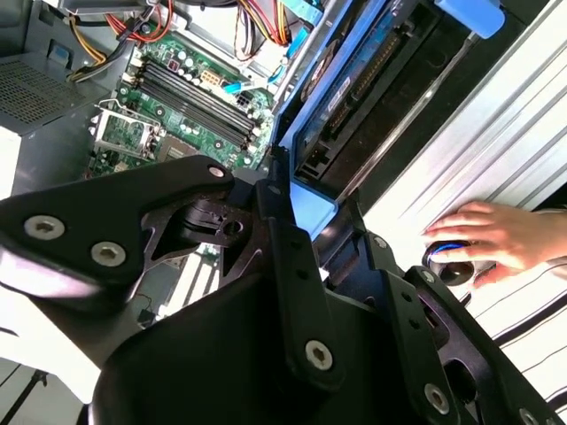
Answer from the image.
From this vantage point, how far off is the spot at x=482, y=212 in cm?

44.0 cm

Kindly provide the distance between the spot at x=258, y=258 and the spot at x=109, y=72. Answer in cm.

38.9 cm

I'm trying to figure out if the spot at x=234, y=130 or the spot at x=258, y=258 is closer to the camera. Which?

The spot at x=258, y=258

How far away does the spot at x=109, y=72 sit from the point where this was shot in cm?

38.9 cm

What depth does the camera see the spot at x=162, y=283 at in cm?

43.0 cm

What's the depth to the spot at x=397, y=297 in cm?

9.3 cm

